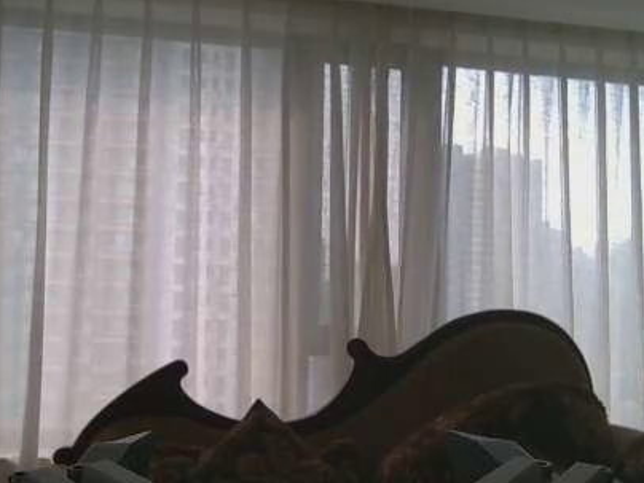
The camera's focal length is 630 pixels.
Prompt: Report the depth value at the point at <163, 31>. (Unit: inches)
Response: It's roughly 99.0 inches from the lens.

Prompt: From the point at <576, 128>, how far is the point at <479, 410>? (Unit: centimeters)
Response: About 165.6 centimeters.

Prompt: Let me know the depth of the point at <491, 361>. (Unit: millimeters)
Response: Approximately 1959 millimeters.

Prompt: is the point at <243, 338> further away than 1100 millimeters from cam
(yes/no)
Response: Yes.

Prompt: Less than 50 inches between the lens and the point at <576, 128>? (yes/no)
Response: No.

